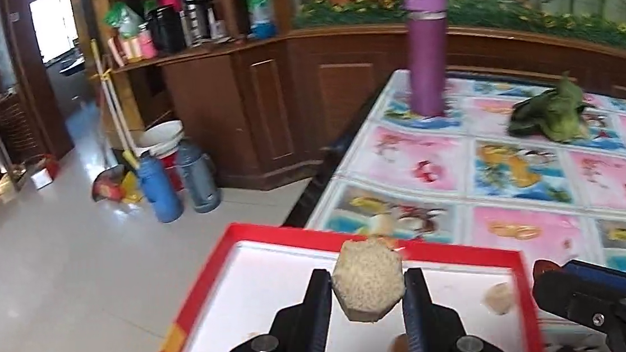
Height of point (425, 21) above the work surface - 15.4 centimetres
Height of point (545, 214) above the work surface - 0.0 centimetres
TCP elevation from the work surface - 12.4 centimetres
